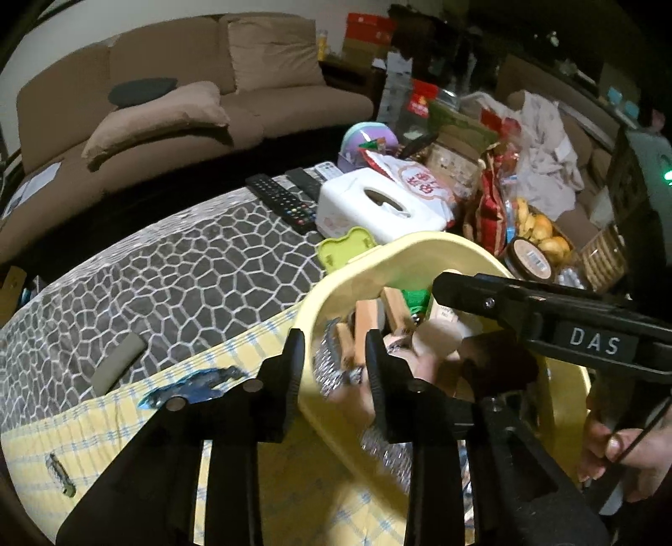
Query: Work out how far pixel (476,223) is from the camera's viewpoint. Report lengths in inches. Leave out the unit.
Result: 15.1
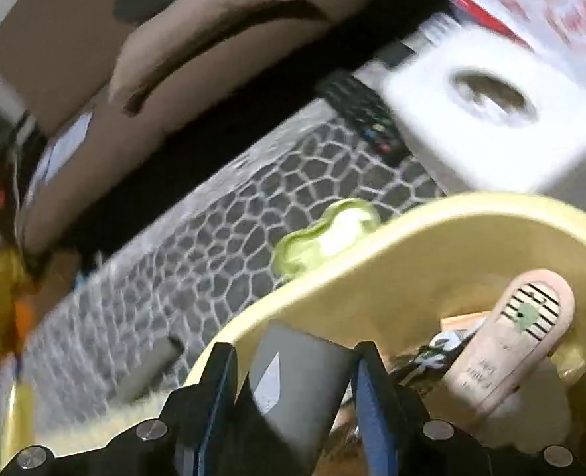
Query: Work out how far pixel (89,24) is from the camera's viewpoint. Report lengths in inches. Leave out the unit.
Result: 46.8
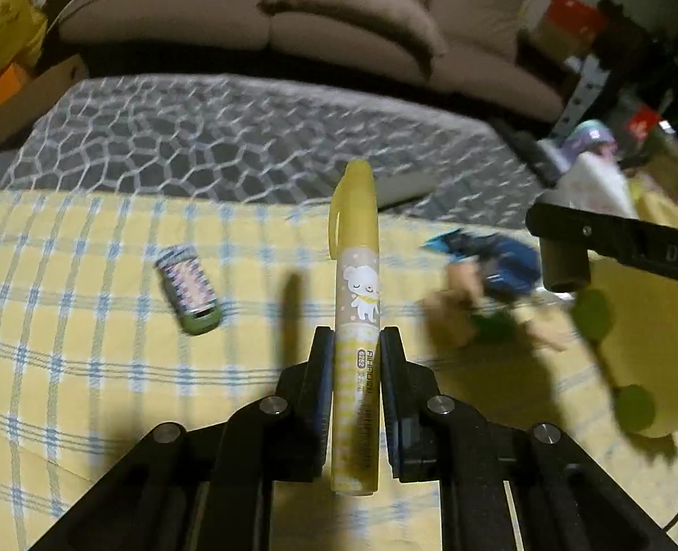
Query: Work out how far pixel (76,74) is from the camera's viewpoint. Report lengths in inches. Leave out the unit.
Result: 23.8
